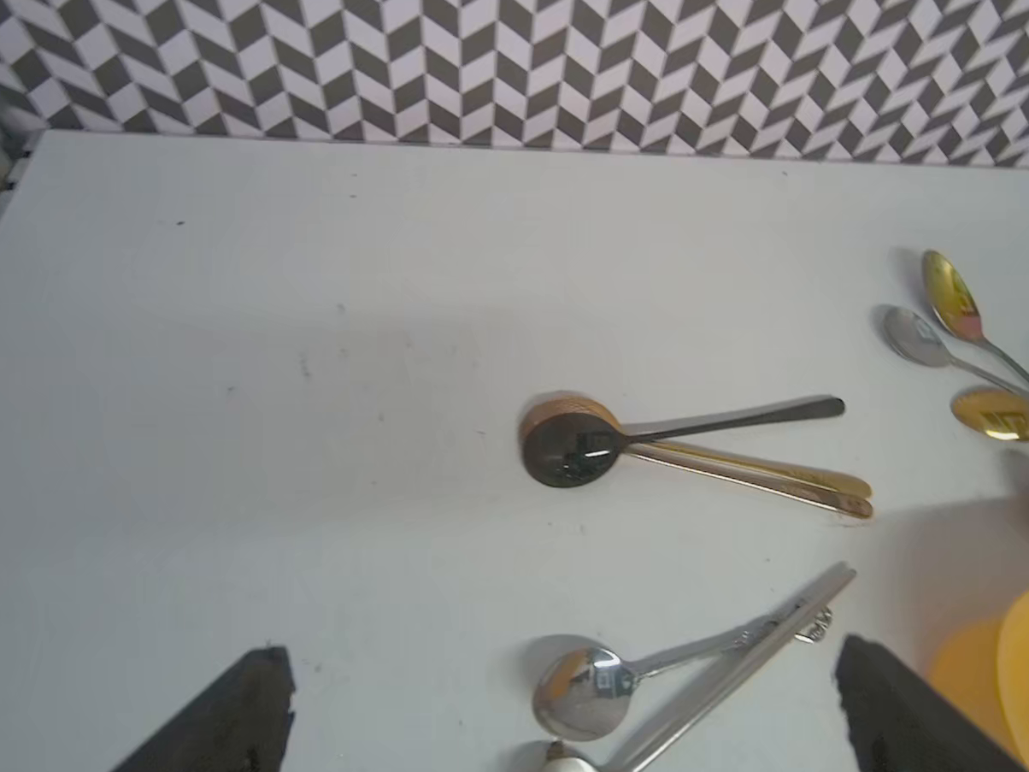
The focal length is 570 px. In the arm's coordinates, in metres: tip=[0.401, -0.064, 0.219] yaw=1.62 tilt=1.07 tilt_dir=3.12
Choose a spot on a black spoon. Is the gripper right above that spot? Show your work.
Black spoon: at (573, 447)
Spot straight below the gripper: (475, 712)
Gap right in the picture ≈ 0.050 m
Gap up in the picture ≈ 0.119 m
Picture right, in the arm's axes = (cos(yaw), sin(yaw)) = (cos(1.62), sin(1.62)) = (-0.049, 0.999)
Picture up, in the arm's axes = (-sin(yaw), cos(yaw)) = (-0.999, -0.049)
Move = gap right · picture right + gap up · picture up = 0.050 · (-0.049, 0.999) + 0.119 · (-0.999, -0.049) = (-0.121, 0.044) m
New position = tip + move = (0.401, -0.064) + (-0.121, 0.044) = (0.280, -0.020) m
Length of the move = √((-0.121)² + 0.044²) = 0.129 m
Lined up (within 0.02 m)? 0.129 ≥ 0.02, so no
